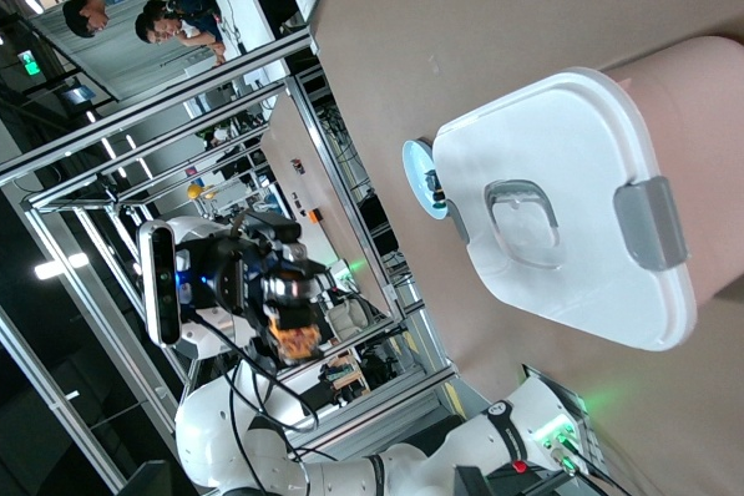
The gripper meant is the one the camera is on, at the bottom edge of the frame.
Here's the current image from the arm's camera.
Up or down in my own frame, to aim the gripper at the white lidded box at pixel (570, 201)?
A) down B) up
B) up
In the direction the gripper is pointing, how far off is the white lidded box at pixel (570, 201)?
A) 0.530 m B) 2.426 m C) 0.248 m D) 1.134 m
C) 0.248 m
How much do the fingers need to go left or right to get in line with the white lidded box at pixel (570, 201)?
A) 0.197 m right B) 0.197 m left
A) 0.197 m right
